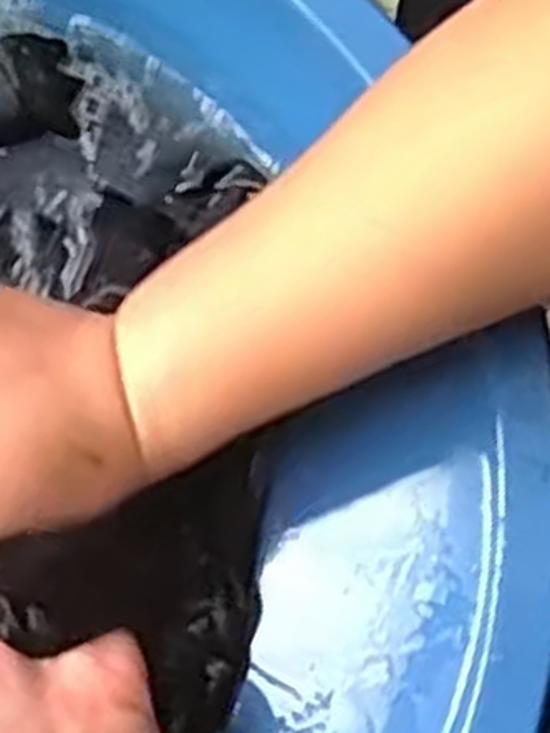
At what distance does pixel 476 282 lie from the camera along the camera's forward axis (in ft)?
1.08

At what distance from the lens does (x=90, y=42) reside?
1.611ft

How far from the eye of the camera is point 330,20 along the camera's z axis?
0.42 meters

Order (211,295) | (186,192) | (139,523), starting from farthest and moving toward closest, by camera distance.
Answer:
(186,192) > (139,523) > (211,295)

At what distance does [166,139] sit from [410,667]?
0.23 meters

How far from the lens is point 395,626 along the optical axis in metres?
0.39

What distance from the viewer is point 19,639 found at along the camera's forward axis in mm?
351

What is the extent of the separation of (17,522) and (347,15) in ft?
0.68

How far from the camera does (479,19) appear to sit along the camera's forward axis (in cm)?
32.5

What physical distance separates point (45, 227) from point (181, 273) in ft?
0.41

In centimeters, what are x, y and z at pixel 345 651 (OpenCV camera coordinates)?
(2.2, 8.7, 39.1)

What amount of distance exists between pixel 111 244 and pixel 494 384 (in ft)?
0.48

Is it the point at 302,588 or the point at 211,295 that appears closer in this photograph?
the point at 211,295

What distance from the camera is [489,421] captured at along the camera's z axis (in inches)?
15.25

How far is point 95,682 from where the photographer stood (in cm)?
34.9

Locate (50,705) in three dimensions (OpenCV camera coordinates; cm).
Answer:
(-6.0, 9.0, 34.0)

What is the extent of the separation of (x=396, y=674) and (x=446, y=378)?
0.298 feet

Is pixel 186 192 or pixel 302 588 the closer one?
pixel 302 588

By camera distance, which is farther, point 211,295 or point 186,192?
point 186,192

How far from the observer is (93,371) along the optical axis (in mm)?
357

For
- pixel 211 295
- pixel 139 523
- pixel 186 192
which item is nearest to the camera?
pixel 211 295

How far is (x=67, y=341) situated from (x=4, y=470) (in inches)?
1.72

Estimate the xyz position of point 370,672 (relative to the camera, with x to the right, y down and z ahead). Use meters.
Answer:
(0.029, 0.092, 0.387)
